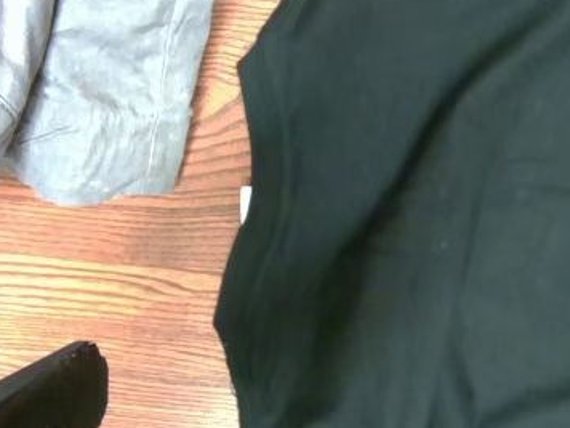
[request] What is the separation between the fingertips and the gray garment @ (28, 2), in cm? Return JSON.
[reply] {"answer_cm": 22.6}
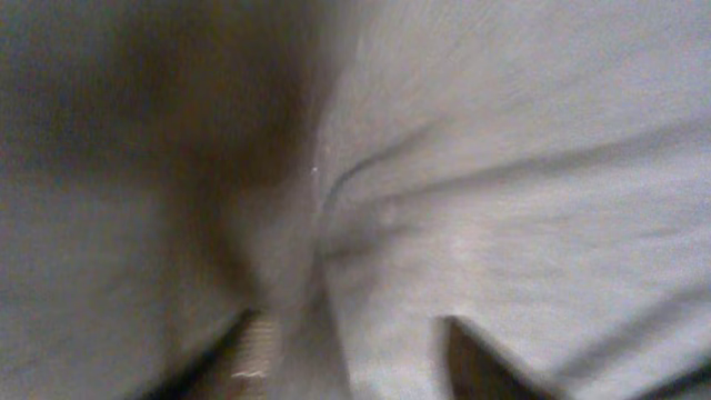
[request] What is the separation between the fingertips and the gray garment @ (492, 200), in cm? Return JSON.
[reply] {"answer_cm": 7.2}
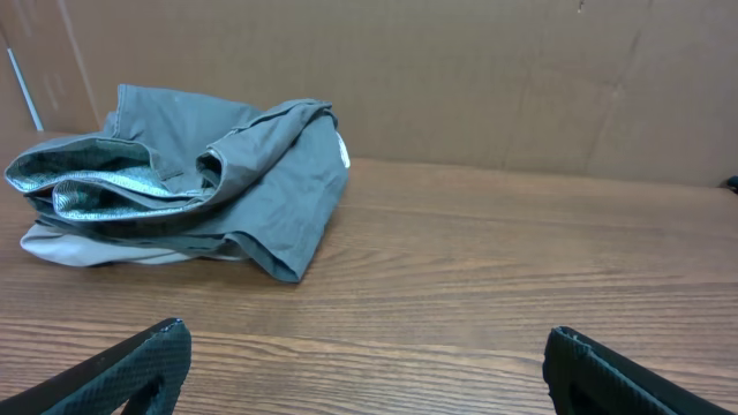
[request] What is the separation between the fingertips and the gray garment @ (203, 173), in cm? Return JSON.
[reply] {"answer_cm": 25.9}
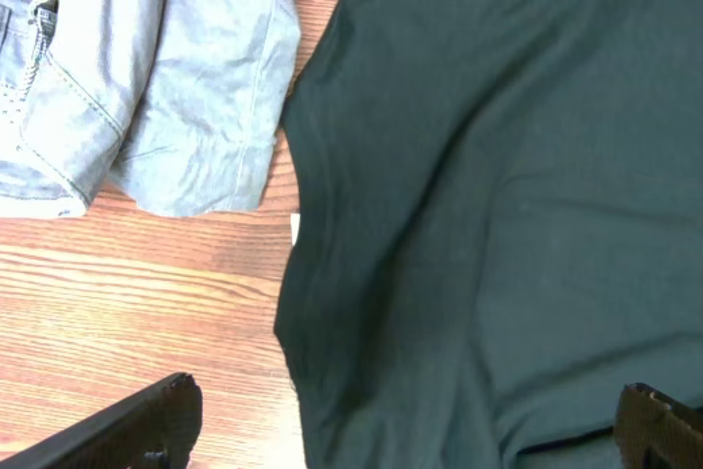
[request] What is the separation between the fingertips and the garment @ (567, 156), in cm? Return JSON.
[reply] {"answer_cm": 27.6}
